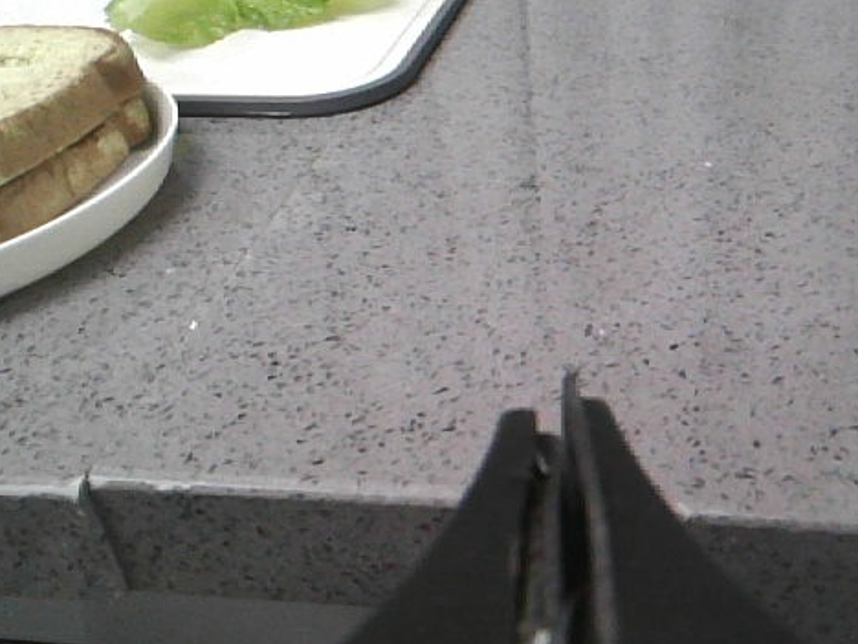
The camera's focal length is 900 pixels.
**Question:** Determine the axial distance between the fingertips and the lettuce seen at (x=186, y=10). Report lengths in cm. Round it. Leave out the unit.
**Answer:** 35

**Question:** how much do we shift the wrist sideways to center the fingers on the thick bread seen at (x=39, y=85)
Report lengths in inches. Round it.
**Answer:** 7 left

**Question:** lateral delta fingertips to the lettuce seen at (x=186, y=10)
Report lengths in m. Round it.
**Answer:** 0.18 left

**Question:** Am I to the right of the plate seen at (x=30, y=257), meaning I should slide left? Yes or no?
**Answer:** Yes.

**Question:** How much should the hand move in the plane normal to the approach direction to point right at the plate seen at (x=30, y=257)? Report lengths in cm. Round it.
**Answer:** 15 left and 3 down

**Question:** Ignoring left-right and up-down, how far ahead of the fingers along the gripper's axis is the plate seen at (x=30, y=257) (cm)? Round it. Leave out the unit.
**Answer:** 15

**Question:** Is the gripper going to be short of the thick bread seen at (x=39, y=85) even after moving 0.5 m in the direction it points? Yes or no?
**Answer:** No.

